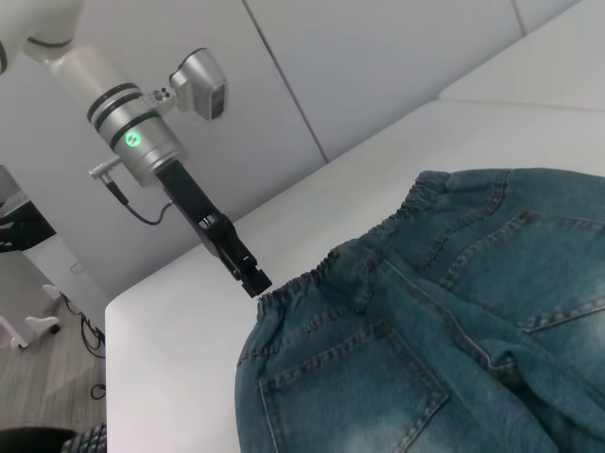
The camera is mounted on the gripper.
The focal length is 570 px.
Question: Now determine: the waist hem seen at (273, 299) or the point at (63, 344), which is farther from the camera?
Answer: the point at (63, 344)

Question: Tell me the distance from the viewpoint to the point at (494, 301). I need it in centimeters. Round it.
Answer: 41 cm

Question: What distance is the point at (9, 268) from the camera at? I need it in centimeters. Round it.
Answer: 328 cm

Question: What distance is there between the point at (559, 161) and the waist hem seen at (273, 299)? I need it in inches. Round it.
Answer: 12 in

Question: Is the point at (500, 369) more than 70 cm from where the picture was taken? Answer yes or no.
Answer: no

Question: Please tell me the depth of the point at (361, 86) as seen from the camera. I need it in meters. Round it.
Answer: 0.88 m

